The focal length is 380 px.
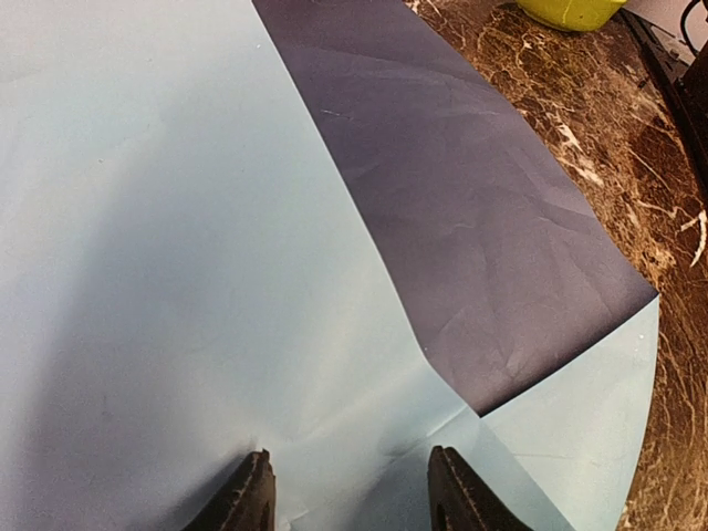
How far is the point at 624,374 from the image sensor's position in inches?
4.61

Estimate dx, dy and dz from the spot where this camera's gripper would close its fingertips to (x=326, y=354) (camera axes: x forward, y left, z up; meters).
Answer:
(0.019, 0.008, 0.028)

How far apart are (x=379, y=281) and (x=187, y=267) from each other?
6.5cm

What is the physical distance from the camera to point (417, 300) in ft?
0.425

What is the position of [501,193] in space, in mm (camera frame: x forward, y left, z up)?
(153, -68, 32)

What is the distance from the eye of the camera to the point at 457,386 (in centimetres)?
11.7

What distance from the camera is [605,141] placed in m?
0.176

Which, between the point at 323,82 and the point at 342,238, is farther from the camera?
the point at 323,82

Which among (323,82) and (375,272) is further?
(323,82)

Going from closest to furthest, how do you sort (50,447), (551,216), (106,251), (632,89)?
(50,447)
(106,251)
(551,216)
(632,89)

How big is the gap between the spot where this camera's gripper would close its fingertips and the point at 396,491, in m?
0.015

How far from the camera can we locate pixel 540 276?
136 millimetres

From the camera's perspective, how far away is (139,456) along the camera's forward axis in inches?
3.49

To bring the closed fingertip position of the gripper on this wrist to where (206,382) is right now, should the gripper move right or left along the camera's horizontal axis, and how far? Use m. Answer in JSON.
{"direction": "left", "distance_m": 0.042}

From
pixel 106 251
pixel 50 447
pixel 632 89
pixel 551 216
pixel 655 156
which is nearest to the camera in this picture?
pixel 50 447

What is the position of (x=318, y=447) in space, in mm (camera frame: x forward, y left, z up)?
(98, 7, -50)

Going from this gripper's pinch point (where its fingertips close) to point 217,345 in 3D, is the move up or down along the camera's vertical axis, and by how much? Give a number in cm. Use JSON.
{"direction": "up", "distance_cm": 3.1}

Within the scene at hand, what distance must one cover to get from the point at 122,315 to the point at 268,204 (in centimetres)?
6.6

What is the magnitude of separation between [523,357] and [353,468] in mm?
70

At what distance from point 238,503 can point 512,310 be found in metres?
0.110

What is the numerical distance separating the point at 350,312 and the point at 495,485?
72 mm

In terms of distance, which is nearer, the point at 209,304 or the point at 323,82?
the point at 209,304

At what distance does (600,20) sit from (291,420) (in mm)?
339

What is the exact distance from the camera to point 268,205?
0.452 feet

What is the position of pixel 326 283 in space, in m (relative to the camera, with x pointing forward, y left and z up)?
(0.123, 0.006, -0.005)

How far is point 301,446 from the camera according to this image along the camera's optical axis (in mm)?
98

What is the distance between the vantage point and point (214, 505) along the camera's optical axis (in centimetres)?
6.4
